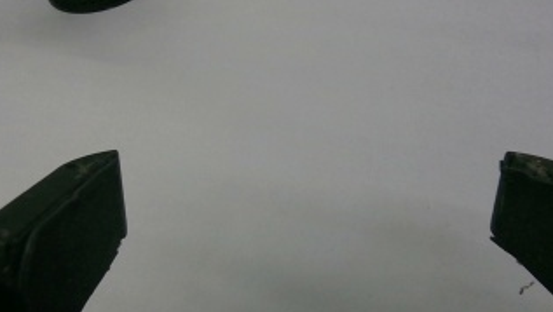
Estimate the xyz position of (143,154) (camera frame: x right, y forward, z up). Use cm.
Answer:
(-6.3, 17.9, 0.1)

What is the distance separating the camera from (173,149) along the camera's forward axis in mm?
179

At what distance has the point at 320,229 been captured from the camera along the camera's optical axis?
14.9 centimetres

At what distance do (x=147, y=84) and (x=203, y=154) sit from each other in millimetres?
63

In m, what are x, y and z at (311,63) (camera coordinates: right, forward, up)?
(0.019, 0.208, 0.051)

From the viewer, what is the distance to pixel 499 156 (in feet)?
0.530

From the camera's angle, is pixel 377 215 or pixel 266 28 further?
pixel 266 28

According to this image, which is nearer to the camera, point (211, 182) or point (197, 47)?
point (211, 182)

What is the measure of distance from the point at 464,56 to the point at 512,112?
43 millimetres

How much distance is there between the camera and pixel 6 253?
0.175 ft

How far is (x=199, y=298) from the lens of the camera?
13.6 cm

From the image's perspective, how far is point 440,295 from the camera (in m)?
0.131

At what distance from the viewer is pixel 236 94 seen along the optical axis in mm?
198

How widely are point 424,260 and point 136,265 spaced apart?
0.107 m

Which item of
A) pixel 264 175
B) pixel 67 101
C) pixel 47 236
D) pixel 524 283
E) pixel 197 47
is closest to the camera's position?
pixel 47 236

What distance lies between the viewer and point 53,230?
0.062 metres

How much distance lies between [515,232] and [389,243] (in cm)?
6.2

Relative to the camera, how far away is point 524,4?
0.742 feet

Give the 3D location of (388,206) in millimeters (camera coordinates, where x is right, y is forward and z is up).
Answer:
(44, 152, -20)

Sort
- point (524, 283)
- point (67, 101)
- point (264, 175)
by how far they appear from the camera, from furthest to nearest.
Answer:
point (67, 101), point (264, 175), point (524, 283)

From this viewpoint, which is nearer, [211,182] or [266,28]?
[211,182]

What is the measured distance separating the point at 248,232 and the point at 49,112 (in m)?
0.134

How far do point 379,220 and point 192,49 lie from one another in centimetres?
14.8
